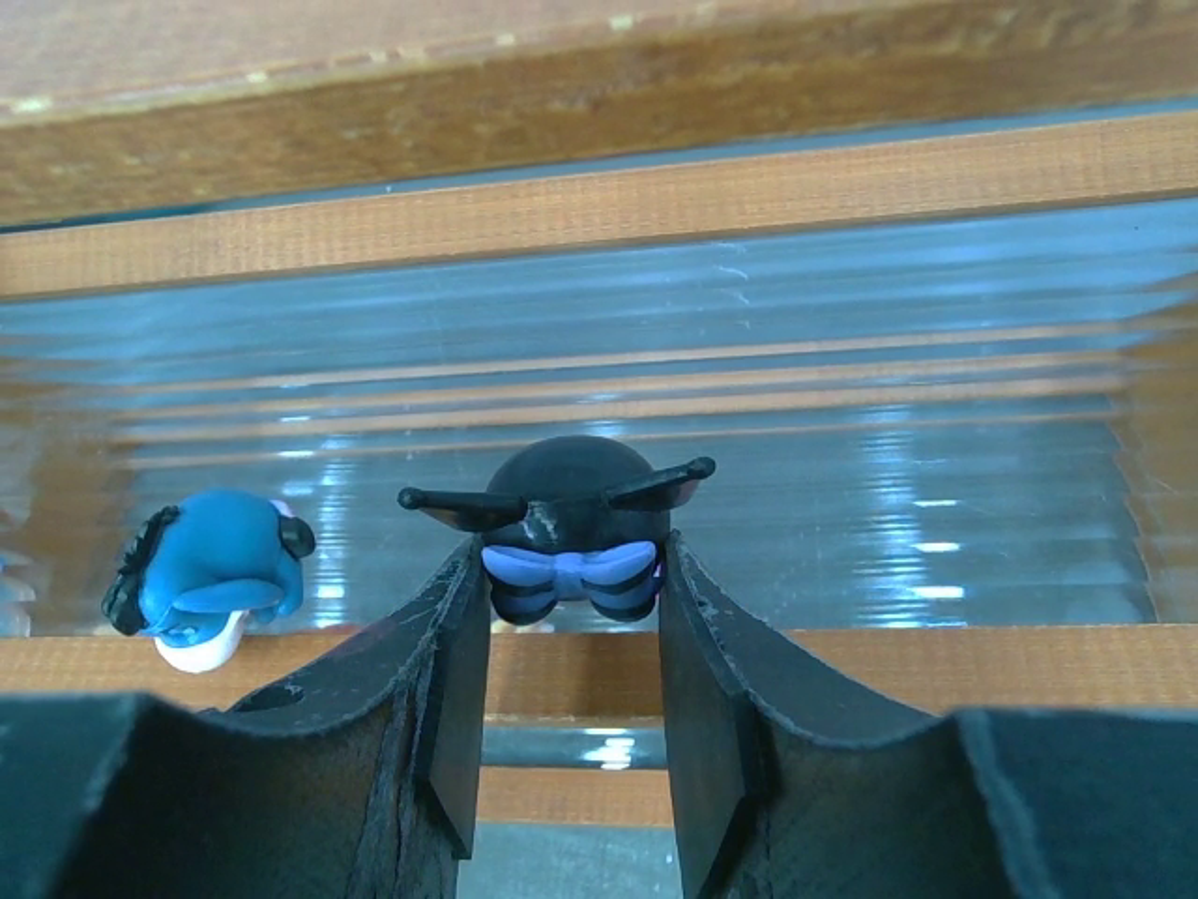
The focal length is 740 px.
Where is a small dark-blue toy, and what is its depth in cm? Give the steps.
Pixel: (214, 557)
Edges: (103, 600), (311, 532)
Span in the image = √((311 - 103)² + (600 - 532)²) = 219 px
Physical span ≈ 4.7 cm
Distance from the camera = focal length · physical span / span in the image = 740 · 4.7 / 219 = 15.9 cm
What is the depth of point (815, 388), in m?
0.32
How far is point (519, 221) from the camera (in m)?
0.20
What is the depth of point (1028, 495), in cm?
30.5
